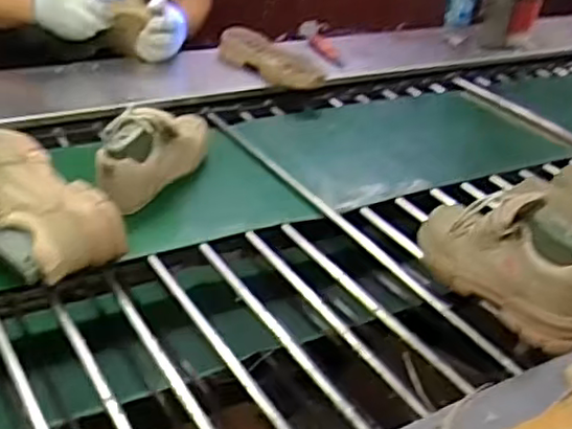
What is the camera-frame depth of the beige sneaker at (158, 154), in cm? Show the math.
Edges: (95, 158), (205, 158)
True span parallel to the image plane ≈ 16.1 cm
Apparent span = 205 - 95 = 110 px
Focal length ≈ 700 px
Distance from the camera = focal length * true span / apparent span = 700 * 16.1 / 110 = 102.5 cm
